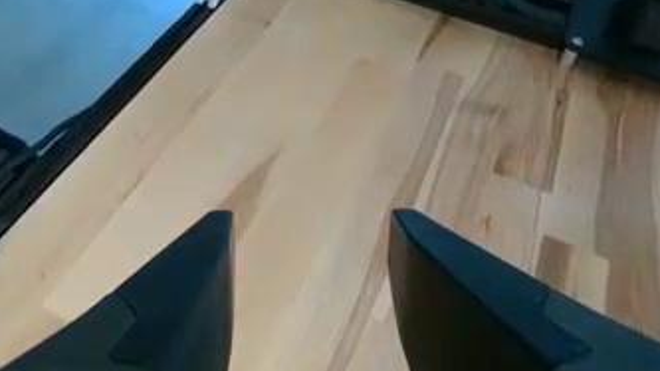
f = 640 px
**Compute the depth of the surface at <143, 348> in camera coordinates. In inches, please.**
2.4

**How far apart are the surface at <474, 235> and the surface at <452, 34> in real space, point to point? In inches, please.**
9.1

**Which is the far one, the surface at <335, 318> or the surface at <452, 34>?**
surface at <452, 34>

**Quick one: depth of the surface at <94, 256>? In inches, please.**
15.6

**In this photo, does the surface at <234, 175> lie less than 9 inches from the point the shot was taken from? True or false?**
false

**I wonder if the surface at <510, 104> is further away from the camera than the surface at <474, 235>. True or false?**
true

**Estimate the true distance between the surface at <335, 318> and the surface at <234, 175>. In inches, please.**
5.0

**Measure how far the surface at <94, 256> and the surface at <510, 104> are from each other. In inches, please.**
14.1

